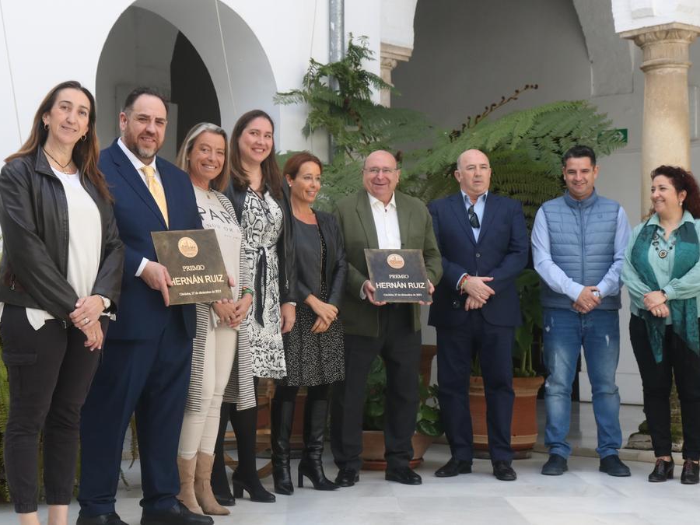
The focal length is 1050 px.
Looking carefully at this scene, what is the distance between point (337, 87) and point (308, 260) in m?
2.42

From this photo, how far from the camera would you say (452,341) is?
592cm

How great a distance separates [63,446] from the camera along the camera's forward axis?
12.5 feet

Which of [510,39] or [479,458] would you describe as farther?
[510,39]

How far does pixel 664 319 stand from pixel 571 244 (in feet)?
2.25

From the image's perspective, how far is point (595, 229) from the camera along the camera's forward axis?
19.8 feet

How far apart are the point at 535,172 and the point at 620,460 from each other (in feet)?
6.20

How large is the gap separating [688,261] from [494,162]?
5.34 ft

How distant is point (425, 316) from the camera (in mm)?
9515

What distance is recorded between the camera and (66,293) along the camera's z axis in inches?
143

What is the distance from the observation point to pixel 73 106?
378 centimetres

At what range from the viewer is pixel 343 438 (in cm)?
551

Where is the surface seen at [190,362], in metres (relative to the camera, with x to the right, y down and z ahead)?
(-0.67, 0.42, 4.39)

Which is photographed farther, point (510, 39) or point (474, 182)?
point (510, 39)

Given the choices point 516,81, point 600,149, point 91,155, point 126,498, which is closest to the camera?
point 91,155

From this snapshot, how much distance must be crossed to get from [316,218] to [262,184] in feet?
1.48

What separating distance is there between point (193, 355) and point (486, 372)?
2.06m

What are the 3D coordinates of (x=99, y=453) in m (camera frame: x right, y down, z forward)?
(-0.99, 0.76, 4.16)

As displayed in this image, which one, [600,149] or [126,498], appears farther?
[600,149]

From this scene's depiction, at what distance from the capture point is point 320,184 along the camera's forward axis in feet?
19.7

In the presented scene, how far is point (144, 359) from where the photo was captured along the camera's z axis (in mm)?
4181

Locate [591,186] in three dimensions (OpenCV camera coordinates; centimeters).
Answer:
(140, -44, 608)

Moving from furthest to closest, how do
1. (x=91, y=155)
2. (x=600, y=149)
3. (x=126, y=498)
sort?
1. (x=600, y=149)
2. (x=126, y=498)
3. (x=91, y=155)
